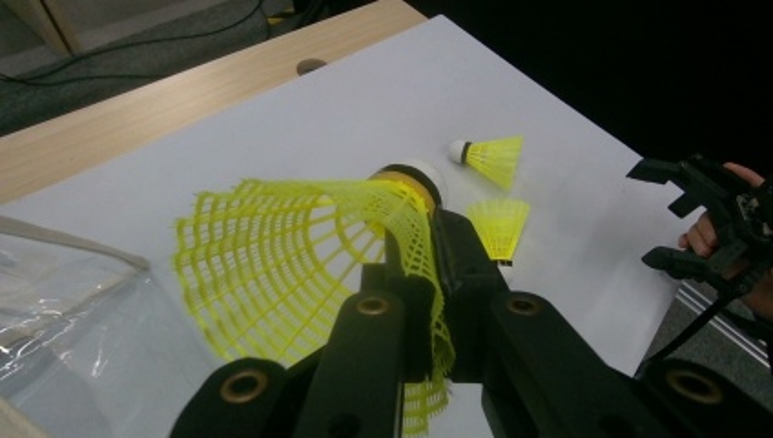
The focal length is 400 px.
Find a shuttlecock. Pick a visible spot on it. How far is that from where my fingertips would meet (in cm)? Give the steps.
Where the fingertips would meet: at (420, 245), depth ≈ 11.4 cm
Shuttlecock: at (489, 156), depth ≈ 44.1 cm
Forward = object depth - fingertip depth = 44.1 - 11.4 = 32.7 cm
Right of the fingertips ≈ 10.4 cm
Down from the fingertips ≈ -7.8 cm
Straight-line distance = sqrt(forward^2 + right^2 + down^2) = sqrt(32.7^2 + 10.4^2 + (-7.8)^2) = 35.2 cm
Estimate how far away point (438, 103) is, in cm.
52.5
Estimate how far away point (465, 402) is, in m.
0.334
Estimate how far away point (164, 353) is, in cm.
30.7
